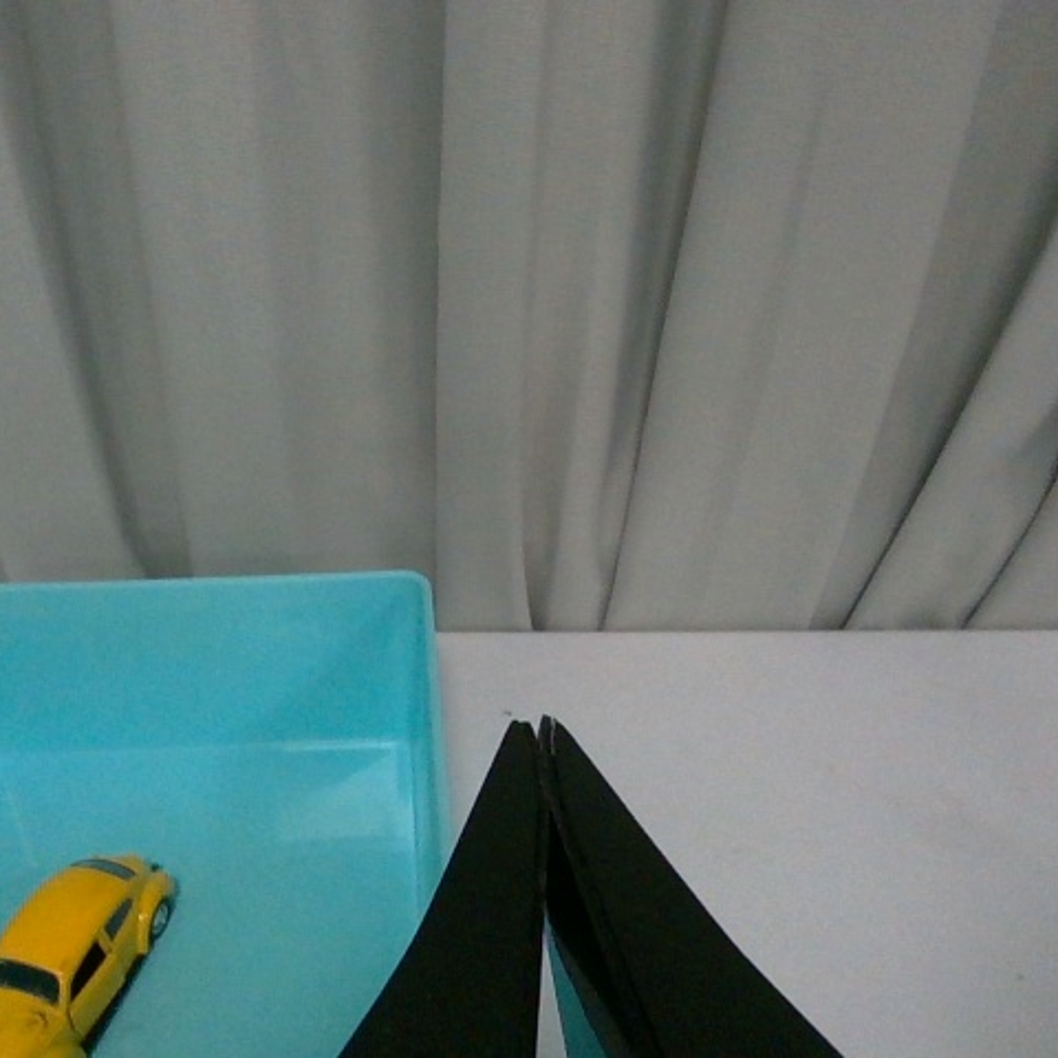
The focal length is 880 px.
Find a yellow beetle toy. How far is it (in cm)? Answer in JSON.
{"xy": [60, 955], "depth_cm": 31.0}
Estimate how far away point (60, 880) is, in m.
0.337
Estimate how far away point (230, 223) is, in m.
0.396
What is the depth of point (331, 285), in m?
0.422
